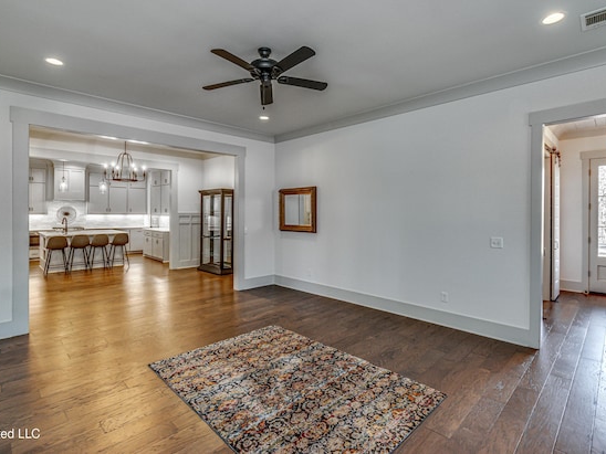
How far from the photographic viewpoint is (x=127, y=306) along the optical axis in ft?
15.9

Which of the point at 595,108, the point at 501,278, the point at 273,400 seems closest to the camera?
the point at 273,400

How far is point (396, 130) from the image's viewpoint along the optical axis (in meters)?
4.48

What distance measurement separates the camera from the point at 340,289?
5264 mm

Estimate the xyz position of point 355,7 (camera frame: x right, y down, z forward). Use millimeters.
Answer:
(385, -1613, 2335)

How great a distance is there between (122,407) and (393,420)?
6.46 feet

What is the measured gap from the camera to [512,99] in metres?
3.51

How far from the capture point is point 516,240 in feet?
11.5

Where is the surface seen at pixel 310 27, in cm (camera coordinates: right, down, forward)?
(6, -162, 257)

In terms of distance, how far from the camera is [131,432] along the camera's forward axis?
2082 millimetres

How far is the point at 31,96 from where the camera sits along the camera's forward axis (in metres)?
3.74

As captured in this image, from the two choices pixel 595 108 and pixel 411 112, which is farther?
pixel 411 112

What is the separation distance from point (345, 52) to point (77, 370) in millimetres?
3847

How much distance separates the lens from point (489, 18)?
8.12 ft

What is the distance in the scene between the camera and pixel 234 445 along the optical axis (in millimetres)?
1966

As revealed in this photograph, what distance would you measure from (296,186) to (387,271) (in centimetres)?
236

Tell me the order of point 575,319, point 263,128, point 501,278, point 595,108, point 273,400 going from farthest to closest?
point 263,128, point 575,319, point 501,278, point 595,108, point 273,400

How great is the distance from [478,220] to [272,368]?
2869 mm

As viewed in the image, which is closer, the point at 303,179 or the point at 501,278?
the point at 501,278

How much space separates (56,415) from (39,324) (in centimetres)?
244

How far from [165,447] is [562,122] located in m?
4.39

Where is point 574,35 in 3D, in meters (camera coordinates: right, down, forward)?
(2.29, -1.62, 2.70)

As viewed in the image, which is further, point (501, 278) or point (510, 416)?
point (501, 278)
